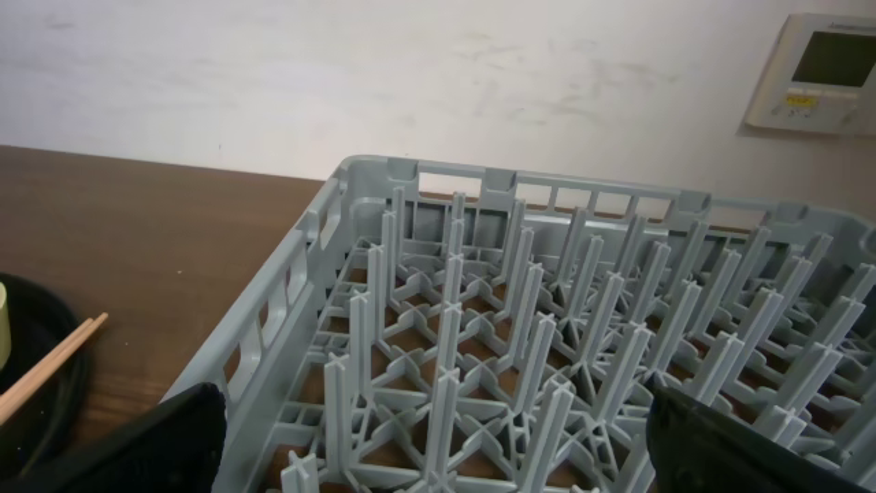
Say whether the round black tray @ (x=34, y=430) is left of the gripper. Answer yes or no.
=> Yes
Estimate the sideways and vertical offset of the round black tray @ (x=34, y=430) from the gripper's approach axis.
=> Shift 23.0 centimetres to the left and 13.1 centimetres down.
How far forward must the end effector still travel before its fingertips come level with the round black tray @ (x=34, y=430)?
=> That'd be 11.3 centimetres.
